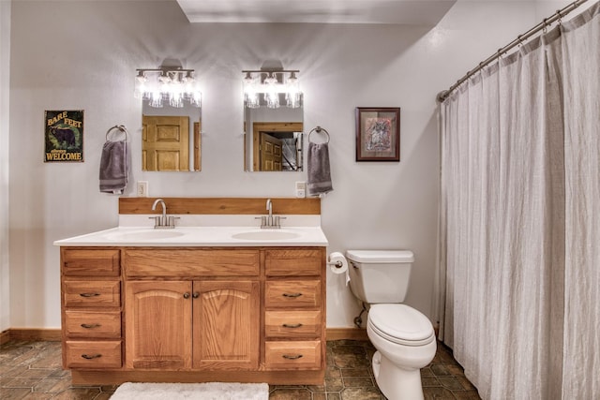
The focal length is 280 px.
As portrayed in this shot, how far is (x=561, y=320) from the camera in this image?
45.1 inches

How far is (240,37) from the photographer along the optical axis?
2137 millimetres

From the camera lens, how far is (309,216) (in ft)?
7.05

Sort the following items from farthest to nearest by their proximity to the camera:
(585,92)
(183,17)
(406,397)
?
1. (183,17)
2. (406,397)
3. (585,92)

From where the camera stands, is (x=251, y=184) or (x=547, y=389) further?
(x=251, y=184)

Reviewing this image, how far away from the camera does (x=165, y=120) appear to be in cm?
213

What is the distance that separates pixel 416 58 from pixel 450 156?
811 mm

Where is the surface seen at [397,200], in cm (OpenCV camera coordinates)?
(76, 1, 218)

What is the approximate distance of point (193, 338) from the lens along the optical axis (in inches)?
62.6

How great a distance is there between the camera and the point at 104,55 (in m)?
2.14

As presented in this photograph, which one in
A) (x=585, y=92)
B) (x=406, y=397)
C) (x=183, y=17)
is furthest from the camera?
(x=183, y=17)

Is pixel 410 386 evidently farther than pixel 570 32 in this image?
Yes

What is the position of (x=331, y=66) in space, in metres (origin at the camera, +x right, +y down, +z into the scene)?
(0.24, -1.01, 2.15)

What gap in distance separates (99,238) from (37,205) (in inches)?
37.3

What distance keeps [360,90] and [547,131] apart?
1265mm

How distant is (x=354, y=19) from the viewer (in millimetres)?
2092

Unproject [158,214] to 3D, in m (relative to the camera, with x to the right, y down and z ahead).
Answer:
(-1.06, 0.11, 2.13)

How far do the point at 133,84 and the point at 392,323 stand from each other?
95.6 inches

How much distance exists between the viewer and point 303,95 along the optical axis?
2146 millimetres

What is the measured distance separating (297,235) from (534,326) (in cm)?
127

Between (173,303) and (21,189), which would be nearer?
(173,303)

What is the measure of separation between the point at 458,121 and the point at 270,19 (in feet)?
5.00

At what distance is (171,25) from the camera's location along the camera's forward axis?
83.7 inches
